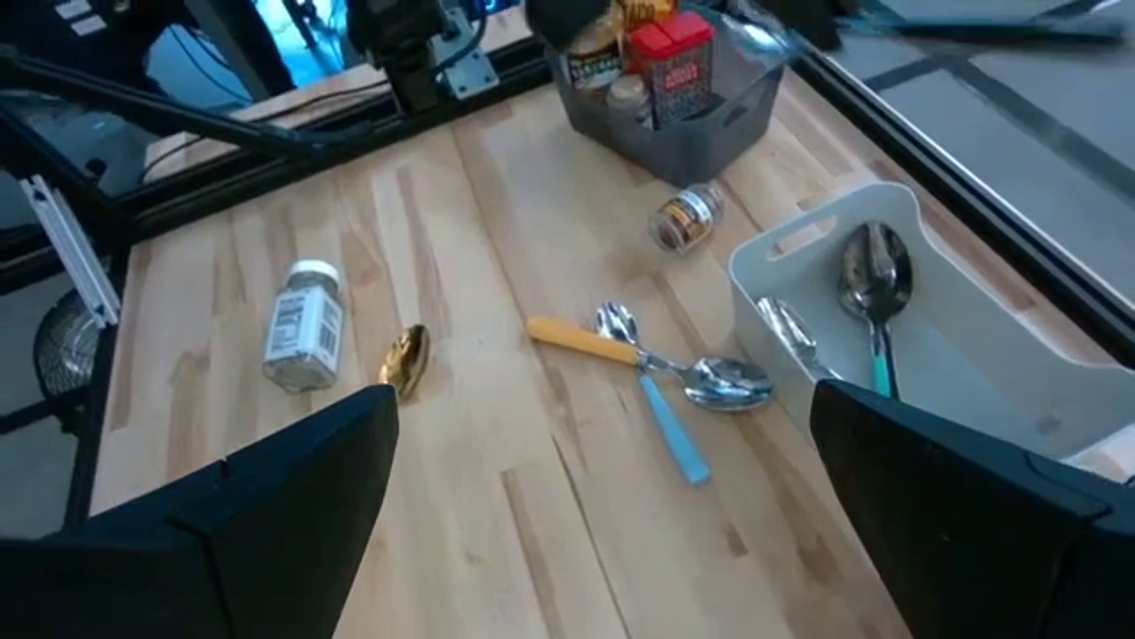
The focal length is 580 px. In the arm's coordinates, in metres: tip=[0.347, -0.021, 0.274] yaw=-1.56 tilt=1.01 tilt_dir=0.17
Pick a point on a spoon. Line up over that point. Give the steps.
Spoon: pixel (873, 268)
Where the gripper would land: (700, 628)
Offset right in the image ≈ 0.144 m
Offset up in the image ≈ 0.206 m
Image right, in the arm's axes = (cos(yaw), sin(yaw)) = (cos(-1.56), sin(-1.56)) = (0.011, -1.000)
Image up, in the arm's axes = (-sin(yaw), cos(yaw)) = (1.000, 0.011)
Move = offset right × image right + offset up × image up = 0.144 × (0.011, -1.000) + 0.206 × (1.000, 0.011) = (0.208, -0.142) m
Target = tip + move = (0.347, -0.021) + (0.208, -0.142) = (0.555, -0.163) m
Length of the move = √(0.208² + (-0.142)²) = 0.252 m
Lined up to begin with (within 0.02 m)? 0.252 ≥ 0.02, so no
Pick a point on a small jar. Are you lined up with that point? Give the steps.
Small jar: pixel (683, 217)
Where the gripper would land: (700, 628)
Offset right in the image ≈ 0.025 m (measured in the arm's xy plane; from this camera angle, the point appears left of the landing spot)
Offset up in the image ≈ 0.282 m
Image right, in the arm's axes = (cos(yaw), sin(yaw)) = (cos(-1.56), sin(-1.56)) = (0.011, -1.000)
Image up, in the arm's axes = (-sin(yaw), cos(yaw)) = (1.000, 0.011)
Move = offset right × image right + offset up × image up = 0.025 × (0.011, -1.000) + 0.282 × (1.000, 0.011) = (0.282, -0.022) m
Target = tip + move = (0.347, -0.021) + (0.282, -0.022) = (0.629, -0.043) m
Length of the move = √(0.282² + (-0.022)²) = 0.283 m
Lined up (within 0.02 m)? 0.283 ≥ 0.02, so no
